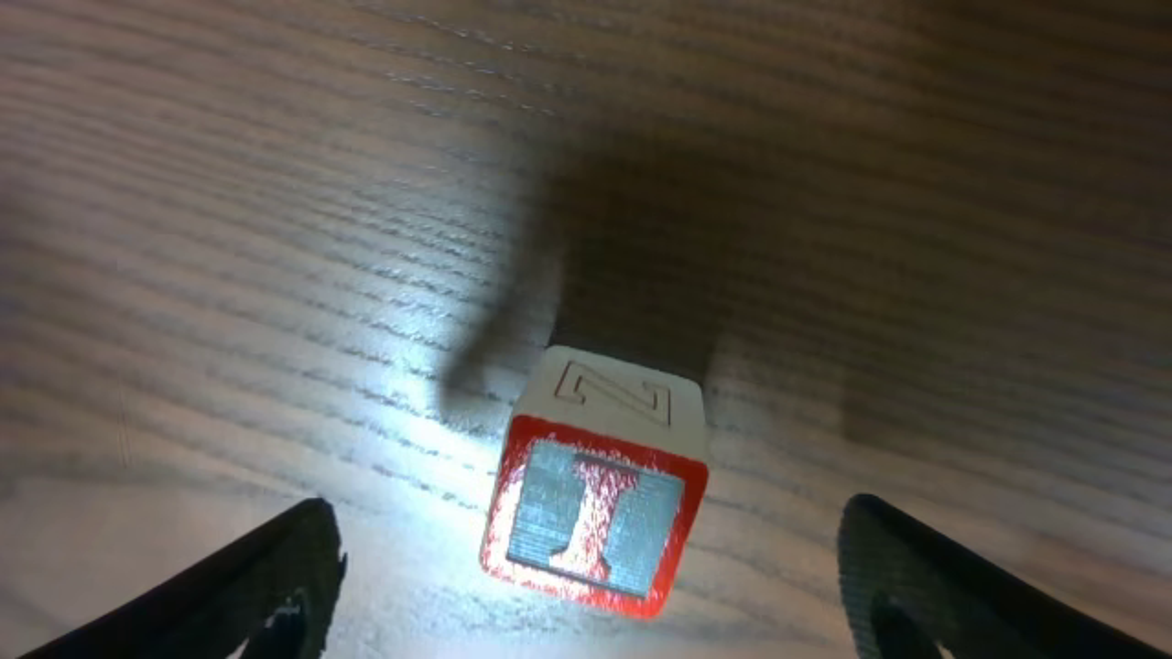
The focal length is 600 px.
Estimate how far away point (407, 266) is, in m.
0.113
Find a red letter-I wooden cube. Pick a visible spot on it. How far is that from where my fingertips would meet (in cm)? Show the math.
Where the fingertips would meet: at (579, 544), depth ≈ 9.5 cm
Red letter-I wooden cube: at (605, 469), depth ≈ 8.5 cm
Ahead = object depth - fingertip depth = 8.5 - 9.5 = -1.0 cm
Right of the fingertips ≈ 0.4 cm
Down from the fingertips ≈ -1.4 cm
Distance = √(ahead² + right² + down²) = √((-1.0)² + 0.4² + (-1.4)²) = 1.8 cm
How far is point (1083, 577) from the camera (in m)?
0.114
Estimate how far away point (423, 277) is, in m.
0.113
